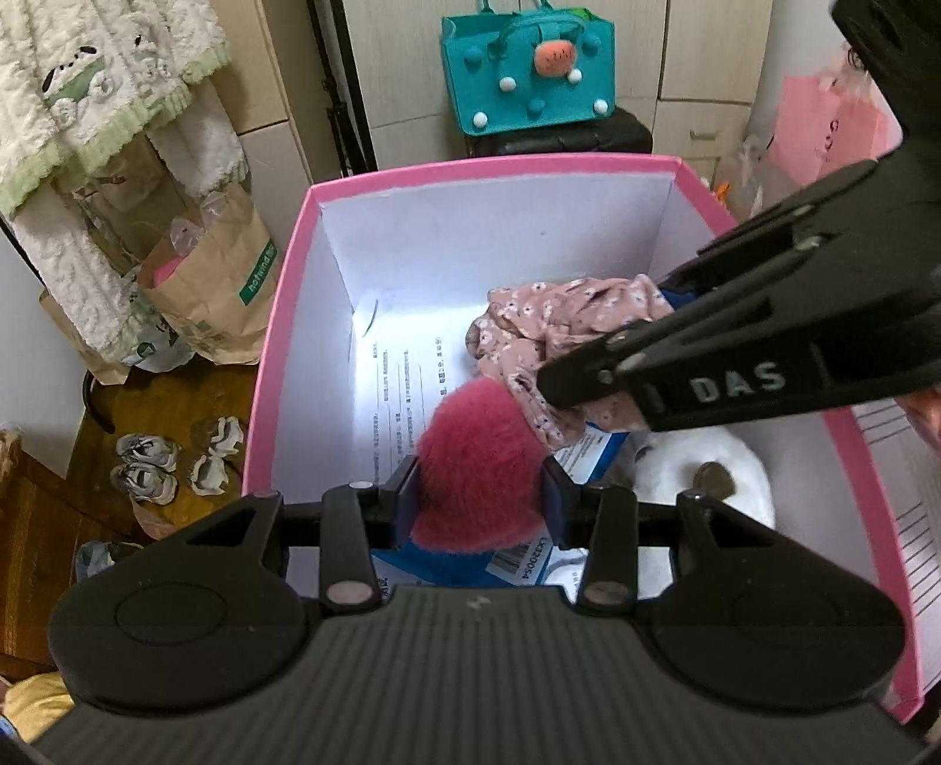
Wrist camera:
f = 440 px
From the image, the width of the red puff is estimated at 0.039 meters.
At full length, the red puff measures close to 0.060 meters.
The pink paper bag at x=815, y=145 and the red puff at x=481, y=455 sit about 1.032 meters from each other.
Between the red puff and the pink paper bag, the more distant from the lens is the pink paper bag.
